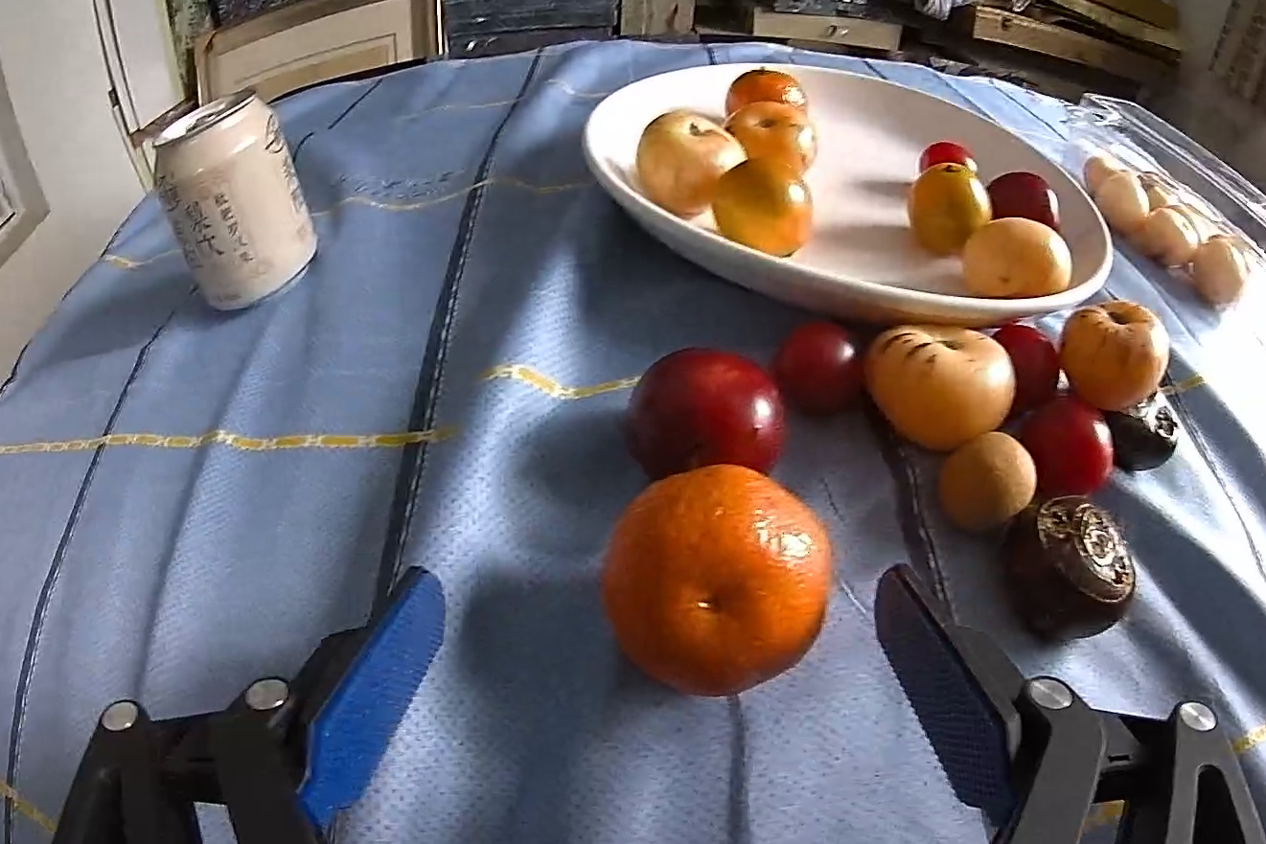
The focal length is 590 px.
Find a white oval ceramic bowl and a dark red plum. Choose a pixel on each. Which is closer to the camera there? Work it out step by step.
White oval ceramic bowl: pixel (861, 296), depth: about 16.7 cm
Dark red plum: pixel (707, 413), depth: about 13.7 cm
Depths: 13.7 < 16.7
Closer to the camera: dark red plum
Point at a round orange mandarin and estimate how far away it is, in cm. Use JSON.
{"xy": [717, 579], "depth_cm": 10.2}
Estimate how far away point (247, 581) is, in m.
0.136
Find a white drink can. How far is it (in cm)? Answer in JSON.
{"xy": [235, 202], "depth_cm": 18.5}
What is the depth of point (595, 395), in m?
0.177
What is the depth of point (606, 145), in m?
0.240
